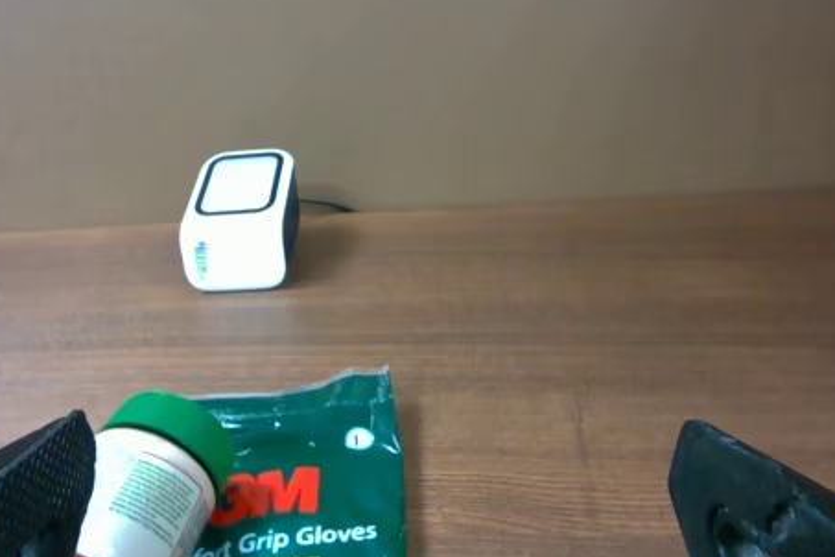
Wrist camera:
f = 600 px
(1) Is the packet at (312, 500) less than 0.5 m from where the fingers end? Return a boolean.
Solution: True
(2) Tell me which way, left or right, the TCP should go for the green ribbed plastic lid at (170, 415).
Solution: Left, no doubt.
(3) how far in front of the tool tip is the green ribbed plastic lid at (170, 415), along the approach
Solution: Approximately 14.8 cm.
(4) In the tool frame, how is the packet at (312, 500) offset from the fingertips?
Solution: The fingertips will meet the packet at (312, 500) after a gripper-frame move of 3.6 cm to the left, 17.2 cm down and 13.9 cm forward.
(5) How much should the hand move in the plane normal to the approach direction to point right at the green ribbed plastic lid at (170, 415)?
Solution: You'd move 10.2 cm to the left and 12.7 cm down.
